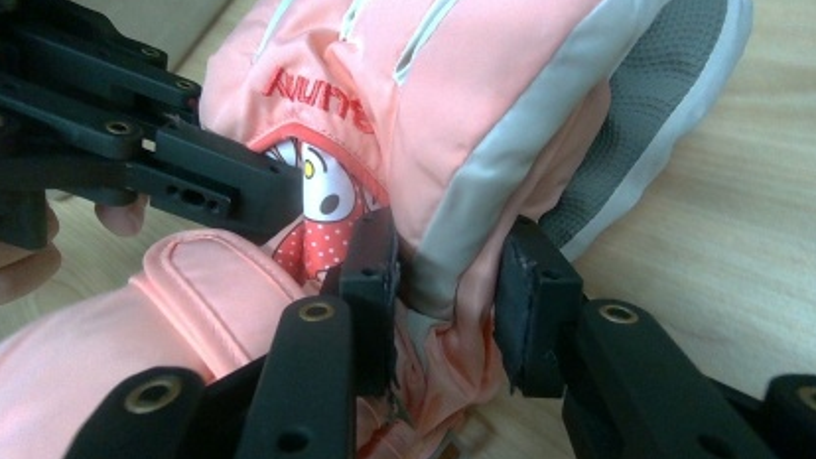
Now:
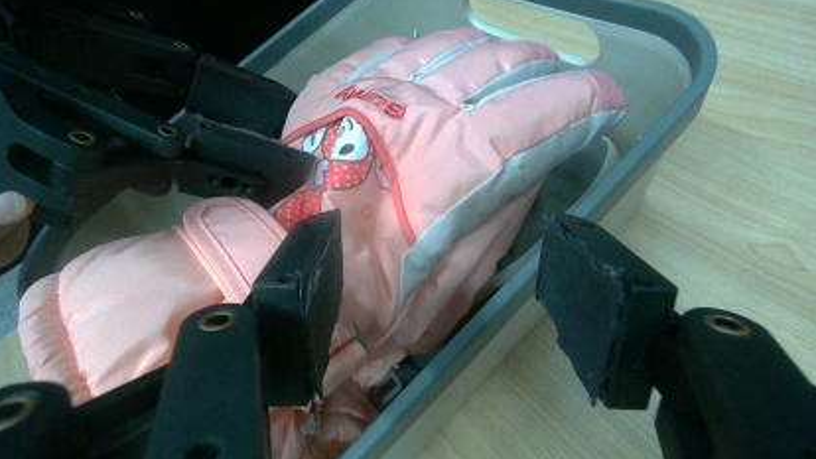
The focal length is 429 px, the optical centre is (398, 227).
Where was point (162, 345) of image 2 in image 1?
out of view
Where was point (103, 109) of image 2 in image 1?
moved
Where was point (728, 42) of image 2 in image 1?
out of view
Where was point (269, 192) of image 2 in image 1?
moved
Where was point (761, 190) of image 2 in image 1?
out of view
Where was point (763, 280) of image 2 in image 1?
out of view
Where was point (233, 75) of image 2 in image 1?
moved
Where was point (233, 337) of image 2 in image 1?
on the gripper
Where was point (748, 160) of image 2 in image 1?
out of view
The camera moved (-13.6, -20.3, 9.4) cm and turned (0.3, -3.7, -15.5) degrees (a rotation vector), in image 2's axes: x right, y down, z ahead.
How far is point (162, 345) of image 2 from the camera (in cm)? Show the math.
In image 1: out of view, so can't triangulate
Estimated depth ≈ 10.2 cm
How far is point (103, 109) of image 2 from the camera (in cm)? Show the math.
In image 1: it moved, so can't triangulate
Estimated depth ≈ 11.1 cm
